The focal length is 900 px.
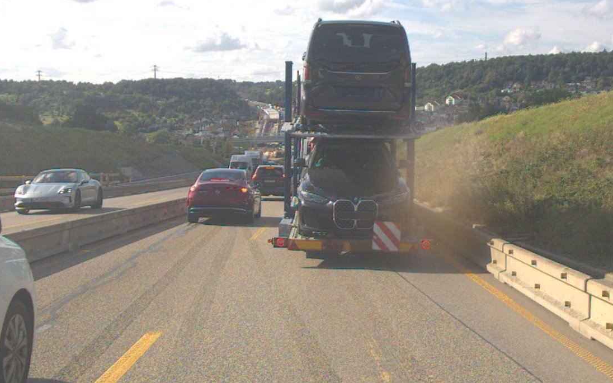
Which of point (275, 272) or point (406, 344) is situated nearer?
point (406, 344)

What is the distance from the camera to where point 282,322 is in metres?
9.08

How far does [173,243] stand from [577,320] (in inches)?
426

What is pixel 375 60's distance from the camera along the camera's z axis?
47.1 ft

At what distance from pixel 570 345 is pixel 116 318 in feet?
14.7

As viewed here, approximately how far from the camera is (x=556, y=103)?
65.7 m

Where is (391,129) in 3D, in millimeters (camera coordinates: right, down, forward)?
(1420, -974, 15005)

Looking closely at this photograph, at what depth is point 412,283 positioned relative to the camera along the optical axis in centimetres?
1220

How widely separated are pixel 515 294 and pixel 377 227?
2.87 m

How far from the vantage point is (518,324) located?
8898 mm

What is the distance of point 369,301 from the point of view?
10591 mm

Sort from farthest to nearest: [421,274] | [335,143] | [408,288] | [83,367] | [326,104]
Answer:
[335,143]
[326,104]
[421,274]
[408,288]
[83,367]

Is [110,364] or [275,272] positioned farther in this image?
[275,272]

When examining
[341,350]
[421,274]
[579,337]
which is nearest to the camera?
[341,350]

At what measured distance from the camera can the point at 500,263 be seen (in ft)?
43.3

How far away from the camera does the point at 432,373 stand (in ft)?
22.4

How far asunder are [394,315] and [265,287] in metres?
2.60

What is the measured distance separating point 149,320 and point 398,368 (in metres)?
3.03

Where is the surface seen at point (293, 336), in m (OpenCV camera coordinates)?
(-0.12, 1.27, 8.34)

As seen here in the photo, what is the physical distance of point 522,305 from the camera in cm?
1031

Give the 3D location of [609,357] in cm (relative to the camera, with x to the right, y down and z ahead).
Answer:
(249, 129, 737)

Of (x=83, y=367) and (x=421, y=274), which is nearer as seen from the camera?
(x=83, y=367)

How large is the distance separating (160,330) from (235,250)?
26.9 feet
